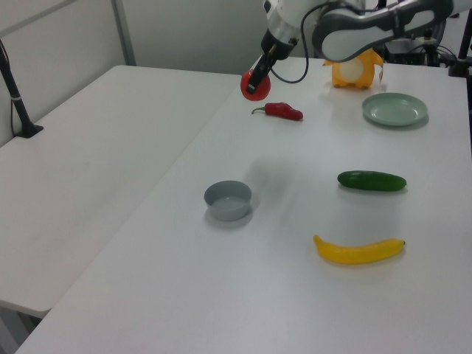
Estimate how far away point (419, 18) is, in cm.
83.3
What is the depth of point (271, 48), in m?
1.03
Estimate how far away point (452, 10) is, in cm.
83.3
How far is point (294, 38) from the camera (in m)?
0.99
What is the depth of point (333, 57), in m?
0.90
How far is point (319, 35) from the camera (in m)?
0.89
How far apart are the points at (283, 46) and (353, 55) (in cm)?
18.1
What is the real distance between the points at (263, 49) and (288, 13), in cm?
11.8
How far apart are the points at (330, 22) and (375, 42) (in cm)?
9.7
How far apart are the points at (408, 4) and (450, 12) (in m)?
0.08
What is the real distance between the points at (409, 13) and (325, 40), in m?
0.16
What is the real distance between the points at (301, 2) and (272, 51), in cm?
14.4
